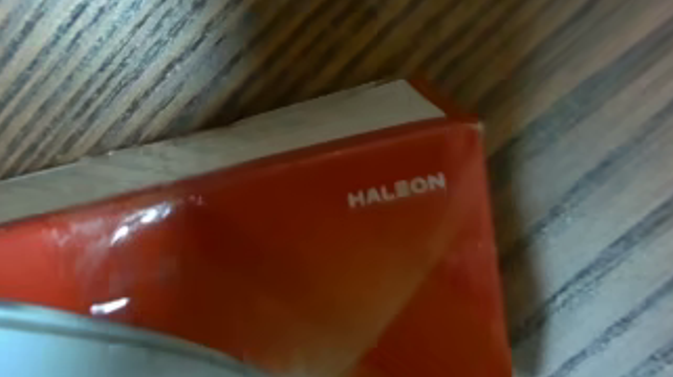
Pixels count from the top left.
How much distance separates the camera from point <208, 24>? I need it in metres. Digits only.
0.088
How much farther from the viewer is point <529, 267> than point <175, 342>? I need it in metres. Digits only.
0.035
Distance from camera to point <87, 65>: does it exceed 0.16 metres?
no
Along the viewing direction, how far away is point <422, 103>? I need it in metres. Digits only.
0.076
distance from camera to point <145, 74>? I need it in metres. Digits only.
0.089
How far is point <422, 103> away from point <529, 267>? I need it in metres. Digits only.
0.041
